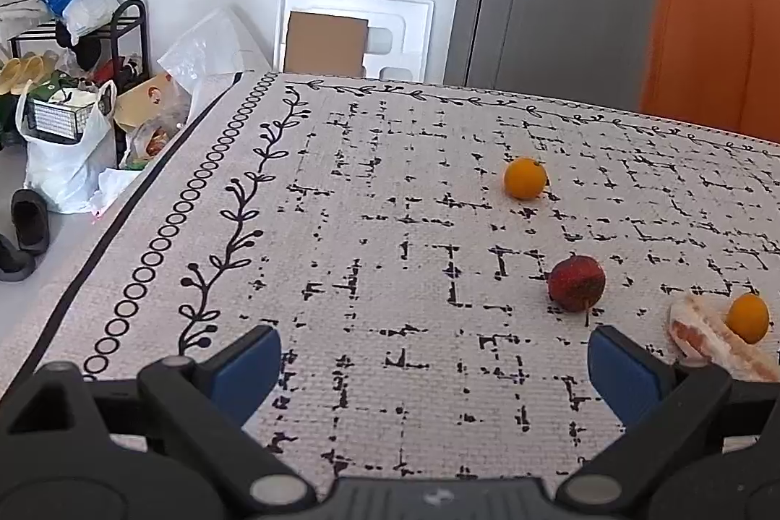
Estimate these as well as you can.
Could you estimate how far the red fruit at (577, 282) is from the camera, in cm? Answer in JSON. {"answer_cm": 22.8}
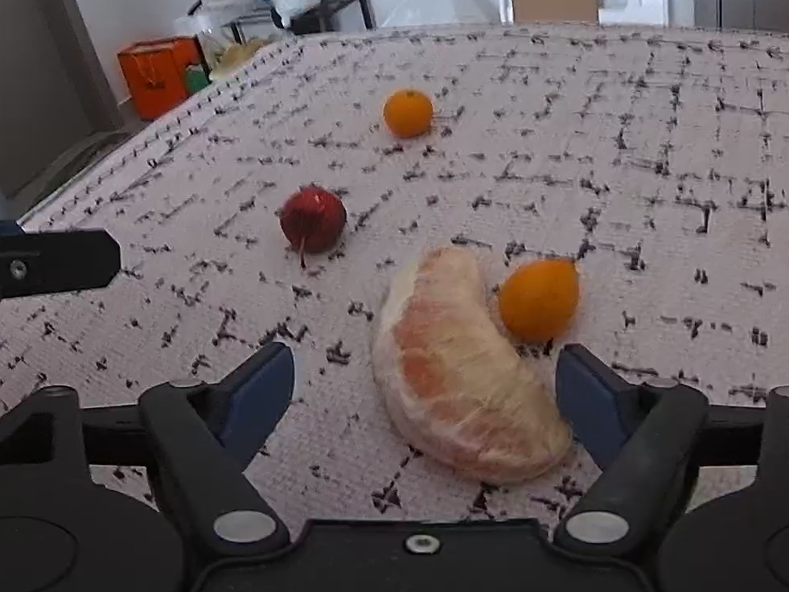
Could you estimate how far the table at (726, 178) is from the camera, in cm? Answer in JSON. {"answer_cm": 22.2}
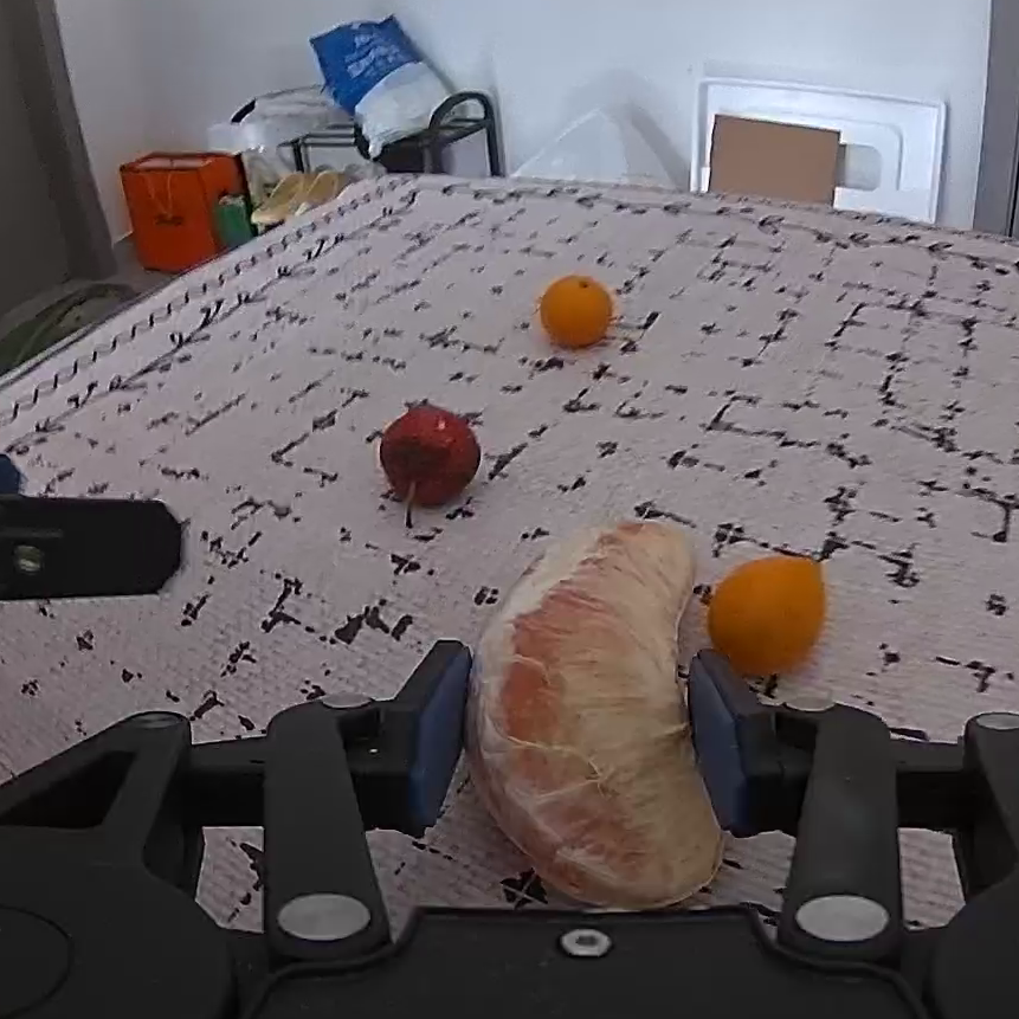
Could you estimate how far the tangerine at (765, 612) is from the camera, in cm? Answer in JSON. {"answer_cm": 17.4}
